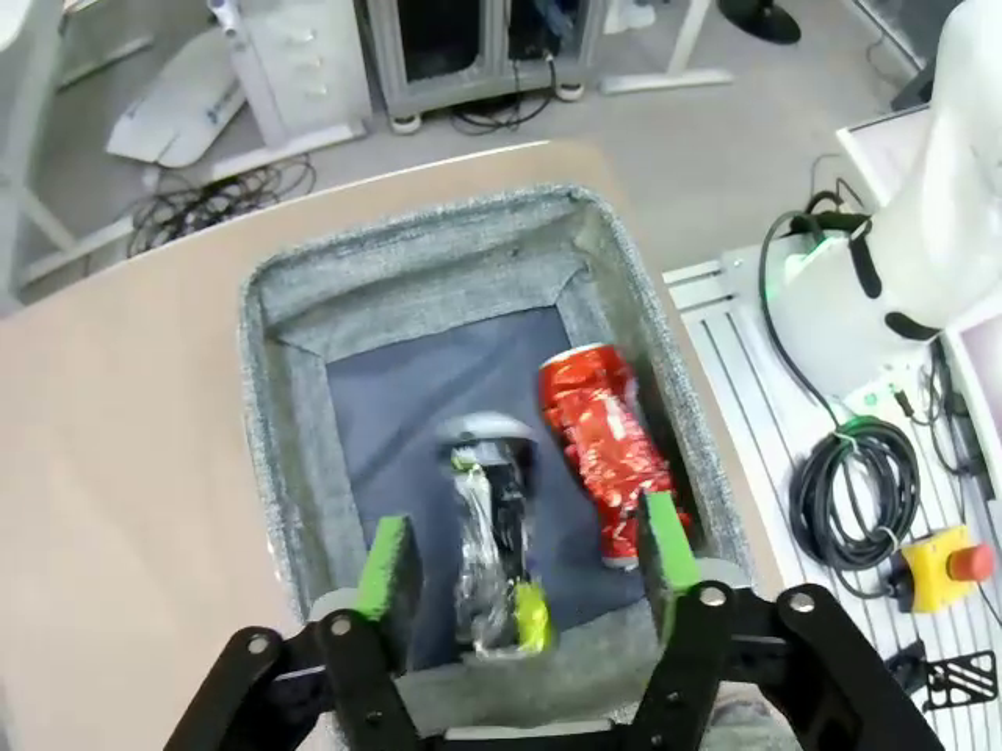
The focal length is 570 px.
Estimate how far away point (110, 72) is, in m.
1.552
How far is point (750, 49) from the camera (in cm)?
165.4
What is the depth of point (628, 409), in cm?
31.8
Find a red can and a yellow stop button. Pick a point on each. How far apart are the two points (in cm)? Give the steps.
Red can: at (603, 454), depth ≈ 30.7 cm
Yellow stop button: at (938, 568), depth ≈ 41.3 cm
Difference across the image ≈ 39.4 cm
Depth difference = 41.3 - 30.7 = 10.6 cm
Distance = sqrt(difference across the image^2 + depth difference^2) = sqrt(39.4^2 + 10.6^2) = 40.8 cm
